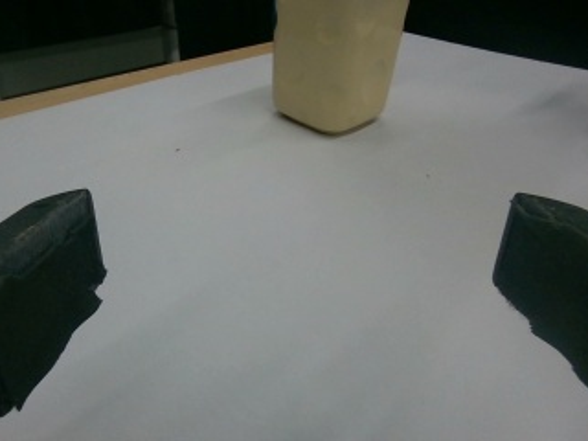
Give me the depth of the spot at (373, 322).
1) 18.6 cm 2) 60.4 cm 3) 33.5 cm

1) 18.6 cm

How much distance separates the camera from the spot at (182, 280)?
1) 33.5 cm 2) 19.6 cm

2) 19.6 cm

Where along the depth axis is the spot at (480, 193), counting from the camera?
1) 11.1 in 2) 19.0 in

1) 11.1 in

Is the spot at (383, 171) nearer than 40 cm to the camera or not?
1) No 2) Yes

2) Yes

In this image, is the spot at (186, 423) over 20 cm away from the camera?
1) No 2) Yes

1) No

